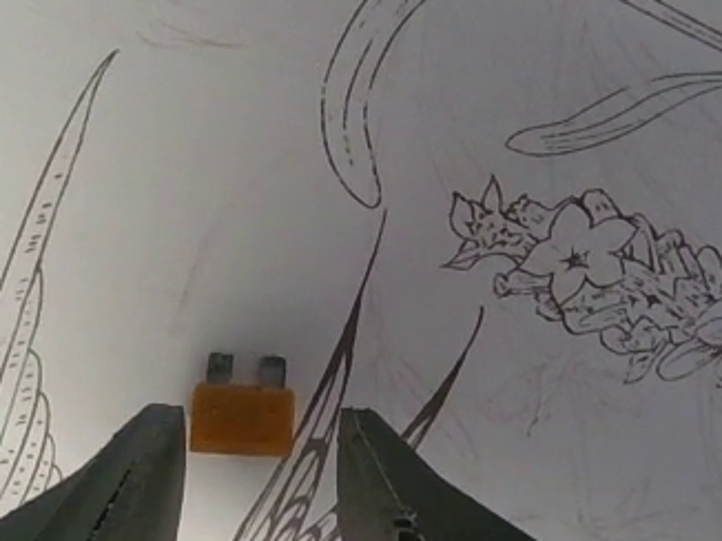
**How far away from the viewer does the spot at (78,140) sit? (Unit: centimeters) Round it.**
About 14 cm

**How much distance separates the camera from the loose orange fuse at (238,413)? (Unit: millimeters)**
About 147 mm

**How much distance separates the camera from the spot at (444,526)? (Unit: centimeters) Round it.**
About 9 cm

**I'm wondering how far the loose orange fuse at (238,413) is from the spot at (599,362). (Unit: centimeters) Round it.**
About 7 cm

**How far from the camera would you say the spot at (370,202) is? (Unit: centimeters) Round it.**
About 15 cm

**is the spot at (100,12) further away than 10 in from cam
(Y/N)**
N

